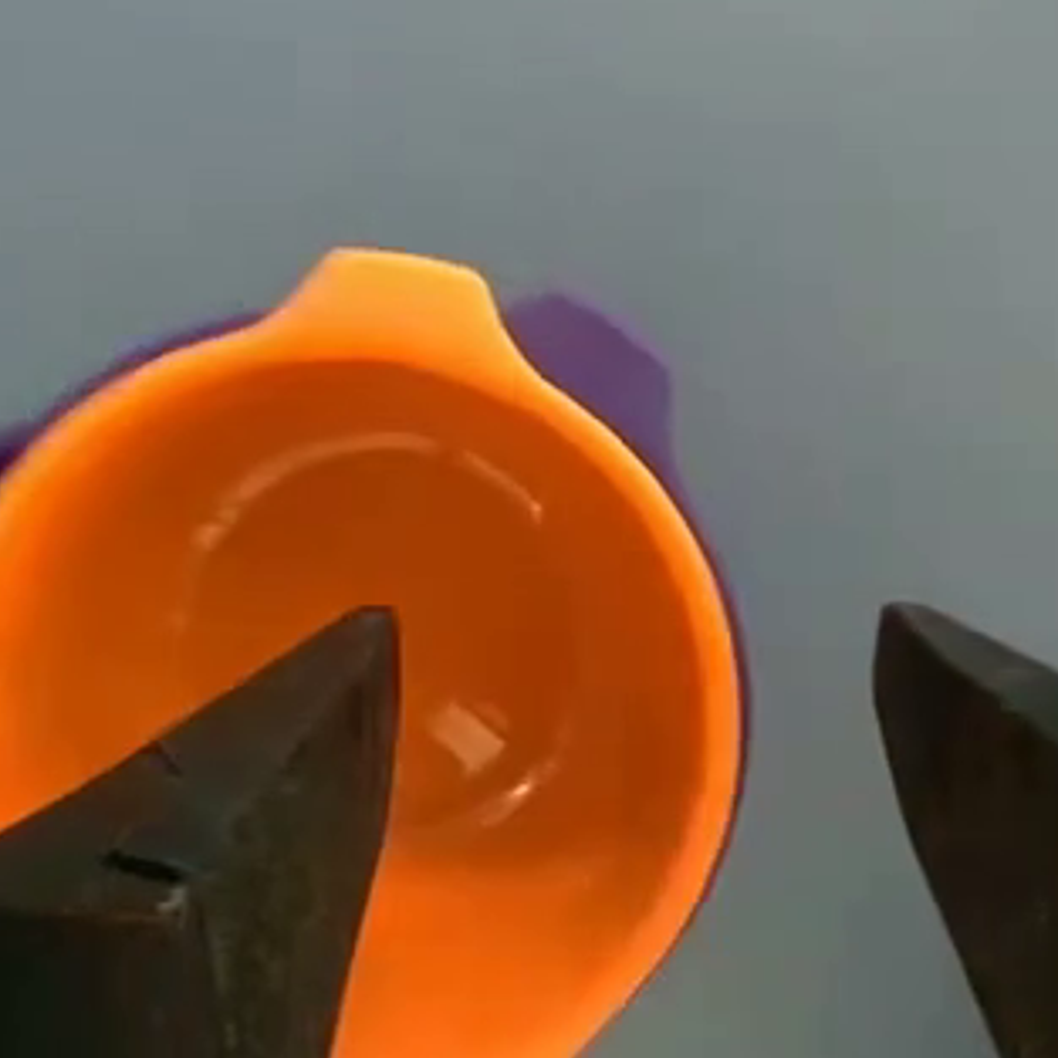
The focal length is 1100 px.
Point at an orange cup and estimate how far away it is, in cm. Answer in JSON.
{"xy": [332, 464], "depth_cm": 14.2}
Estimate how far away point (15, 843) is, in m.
0.062
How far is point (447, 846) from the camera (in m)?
0.143
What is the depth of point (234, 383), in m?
0.110
